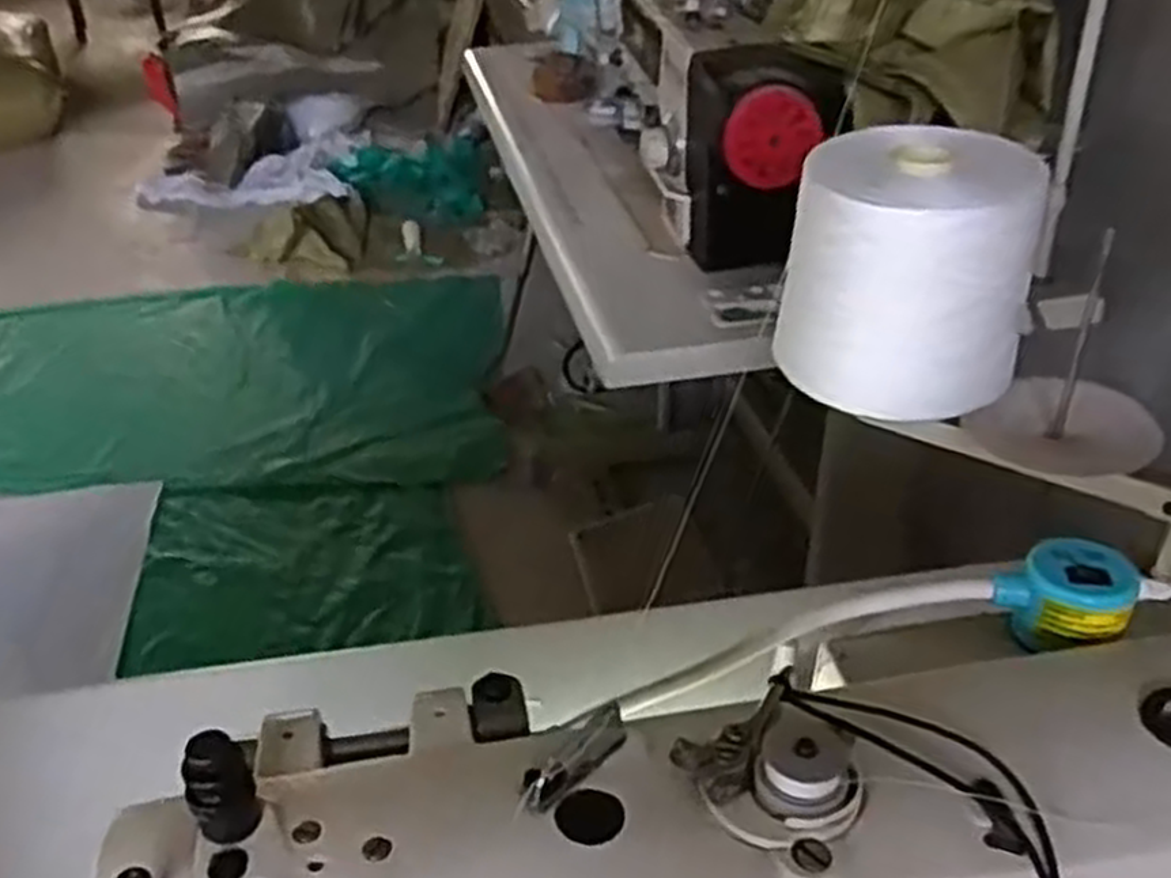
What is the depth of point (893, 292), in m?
0.660
